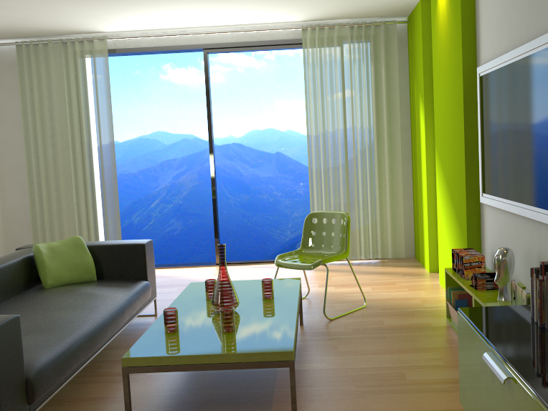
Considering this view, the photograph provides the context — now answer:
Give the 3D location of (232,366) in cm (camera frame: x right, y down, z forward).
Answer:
(-19, 75, 297)

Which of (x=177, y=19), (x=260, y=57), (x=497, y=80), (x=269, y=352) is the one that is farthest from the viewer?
(x=260, y=57)

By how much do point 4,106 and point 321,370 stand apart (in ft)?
17.3

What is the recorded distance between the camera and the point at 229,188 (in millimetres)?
13361

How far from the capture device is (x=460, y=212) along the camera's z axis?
4.73 meters

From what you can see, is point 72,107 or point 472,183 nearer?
point 472,183

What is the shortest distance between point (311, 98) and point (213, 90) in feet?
21.7

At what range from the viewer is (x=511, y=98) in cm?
361

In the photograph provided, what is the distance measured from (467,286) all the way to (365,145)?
10.6 feet

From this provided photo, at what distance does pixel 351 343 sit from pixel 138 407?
1.48m

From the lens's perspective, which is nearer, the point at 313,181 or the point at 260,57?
the point at 313,181

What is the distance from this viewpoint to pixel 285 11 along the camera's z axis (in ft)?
20.6

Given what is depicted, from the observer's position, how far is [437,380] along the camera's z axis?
3399 millimetres

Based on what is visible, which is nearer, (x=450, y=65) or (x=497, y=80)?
(x=497, y=80)

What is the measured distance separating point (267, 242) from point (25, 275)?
9054mm

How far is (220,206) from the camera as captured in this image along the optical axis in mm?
13391

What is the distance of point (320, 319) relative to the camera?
15.6 feet

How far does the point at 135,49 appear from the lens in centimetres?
707

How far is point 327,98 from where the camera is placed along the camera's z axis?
22.6ft

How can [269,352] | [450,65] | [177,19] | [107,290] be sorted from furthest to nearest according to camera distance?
[177,19] > [450,65] > [107,290] > [269,352]

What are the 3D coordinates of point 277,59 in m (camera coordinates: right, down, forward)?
(0.07, -3.00, 13.11)

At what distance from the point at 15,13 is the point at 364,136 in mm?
3637

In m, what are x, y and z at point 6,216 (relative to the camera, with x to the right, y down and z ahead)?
(-3.04, 0.12, 7.35)
